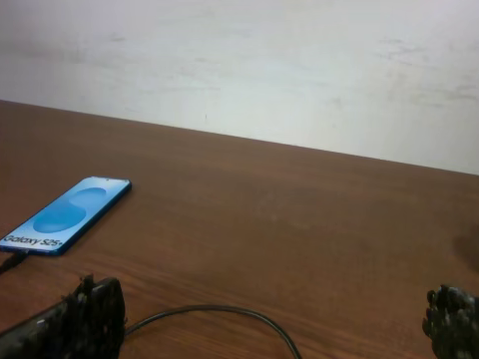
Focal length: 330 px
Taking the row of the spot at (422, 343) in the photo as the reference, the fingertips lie above it.
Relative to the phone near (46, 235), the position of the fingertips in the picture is lower.
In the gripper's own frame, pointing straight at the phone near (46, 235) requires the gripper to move down.
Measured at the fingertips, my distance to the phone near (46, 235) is 0.377 meters.
